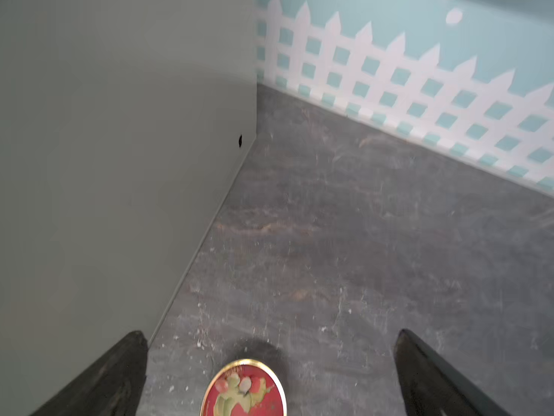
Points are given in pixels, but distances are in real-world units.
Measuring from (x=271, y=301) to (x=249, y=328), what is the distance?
4.6 cm

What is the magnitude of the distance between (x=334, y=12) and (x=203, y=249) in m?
0.45

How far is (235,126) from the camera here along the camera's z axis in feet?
1.27

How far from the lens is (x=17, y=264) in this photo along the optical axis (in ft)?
0.46

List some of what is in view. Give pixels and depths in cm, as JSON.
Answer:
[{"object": "red lid", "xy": [245, 401], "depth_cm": 29.4}]

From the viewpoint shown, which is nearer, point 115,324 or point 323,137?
point 115,324

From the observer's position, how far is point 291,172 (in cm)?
48.4

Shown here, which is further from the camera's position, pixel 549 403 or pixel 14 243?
pixel 549 403

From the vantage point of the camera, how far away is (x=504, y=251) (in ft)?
1.48

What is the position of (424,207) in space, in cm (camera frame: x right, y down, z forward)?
(27.1, -0.1, 47.5)

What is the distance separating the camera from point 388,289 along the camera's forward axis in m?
0.40

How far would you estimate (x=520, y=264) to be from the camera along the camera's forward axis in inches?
17.40

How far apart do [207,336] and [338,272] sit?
8.37 inches

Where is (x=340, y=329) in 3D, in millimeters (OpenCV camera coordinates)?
(91, 164, 371)

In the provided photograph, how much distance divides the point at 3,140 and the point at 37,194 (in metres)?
0.03

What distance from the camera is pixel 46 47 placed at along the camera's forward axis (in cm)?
11.8

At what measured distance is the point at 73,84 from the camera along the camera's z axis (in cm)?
13.6

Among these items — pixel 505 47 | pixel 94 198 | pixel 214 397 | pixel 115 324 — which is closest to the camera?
pixel 94 198
